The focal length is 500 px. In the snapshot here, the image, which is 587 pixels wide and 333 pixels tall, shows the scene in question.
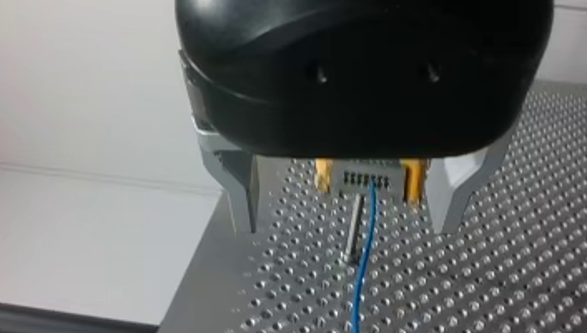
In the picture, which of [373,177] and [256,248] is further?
[256,248]

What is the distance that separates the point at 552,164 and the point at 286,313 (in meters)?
0.41

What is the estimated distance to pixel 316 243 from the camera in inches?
17.77

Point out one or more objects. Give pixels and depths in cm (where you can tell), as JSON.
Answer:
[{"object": "connector", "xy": [365, 180], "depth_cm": 32.2}, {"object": "cable", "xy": [358, 297]}]

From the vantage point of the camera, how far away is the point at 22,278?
4.354ft

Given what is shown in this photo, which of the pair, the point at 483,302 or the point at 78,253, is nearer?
the point at 483,302

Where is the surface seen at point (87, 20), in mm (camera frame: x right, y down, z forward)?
(-571, -402, 1442)

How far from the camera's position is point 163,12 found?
1394mm

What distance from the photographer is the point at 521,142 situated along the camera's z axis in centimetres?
64.9

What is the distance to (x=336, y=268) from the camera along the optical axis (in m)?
0.42

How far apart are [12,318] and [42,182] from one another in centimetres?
143.6

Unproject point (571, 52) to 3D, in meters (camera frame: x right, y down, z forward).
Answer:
(0.718, -0.294, 1.311)

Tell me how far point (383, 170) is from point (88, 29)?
1358mm

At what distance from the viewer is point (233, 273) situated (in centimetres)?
40.9

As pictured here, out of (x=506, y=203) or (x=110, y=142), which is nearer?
(x=506, y=203)

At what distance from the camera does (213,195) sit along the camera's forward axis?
5.568 ft

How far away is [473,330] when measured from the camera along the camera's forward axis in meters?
0.37

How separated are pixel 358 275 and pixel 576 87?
0.64 metres
